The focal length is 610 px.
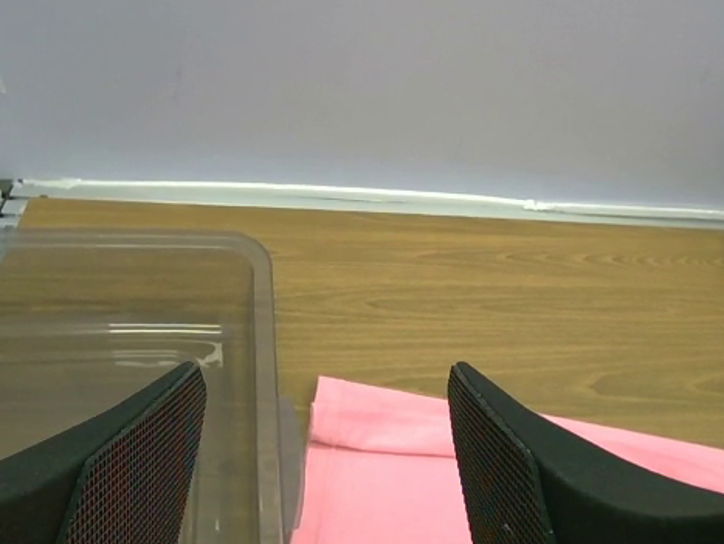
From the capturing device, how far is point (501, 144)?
701 mm

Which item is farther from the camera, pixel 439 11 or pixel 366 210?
pixel 366 210

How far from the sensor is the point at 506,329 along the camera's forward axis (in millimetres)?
594

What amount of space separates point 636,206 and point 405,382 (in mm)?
428

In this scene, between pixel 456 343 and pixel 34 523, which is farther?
pixel 456 343

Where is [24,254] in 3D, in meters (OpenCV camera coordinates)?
(-0.276, -0.014, 0.488)

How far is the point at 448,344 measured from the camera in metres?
0.571

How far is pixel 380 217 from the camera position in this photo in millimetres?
690

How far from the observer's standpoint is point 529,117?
2.232 feet

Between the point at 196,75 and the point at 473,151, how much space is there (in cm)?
31.4

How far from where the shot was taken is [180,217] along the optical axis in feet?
2.147

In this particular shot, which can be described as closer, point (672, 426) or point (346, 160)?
point (672, 426)

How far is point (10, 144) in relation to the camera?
2.120 ft

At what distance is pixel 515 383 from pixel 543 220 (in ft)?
0.823

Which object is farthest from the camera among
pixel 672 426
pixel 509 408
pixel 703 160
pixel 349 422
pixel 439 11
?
pixel 703 160

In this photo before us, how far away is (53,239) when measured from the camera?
19.12 inches

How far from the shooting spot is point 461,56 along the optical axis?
2.053 ft

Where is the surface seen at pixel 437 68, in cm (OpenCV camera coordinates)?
(7.8, -20.8, 63.3)

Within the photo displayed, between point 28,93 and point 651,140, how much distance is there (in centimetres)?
68.1

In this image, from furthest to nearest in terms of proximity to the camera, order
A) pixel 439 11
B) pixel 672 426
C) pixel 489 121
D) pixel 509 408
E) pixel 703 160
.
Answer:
pixel 703 160
pixel 489 121
pixel 439 11
pixel 672 426
pixel 509 408

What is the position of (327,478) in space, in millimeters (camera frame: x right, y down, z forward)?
(-26, 158, 458)

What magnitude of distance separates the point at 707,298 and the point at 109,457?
27.96 inches

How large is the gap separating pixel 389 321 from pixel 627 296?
266mm
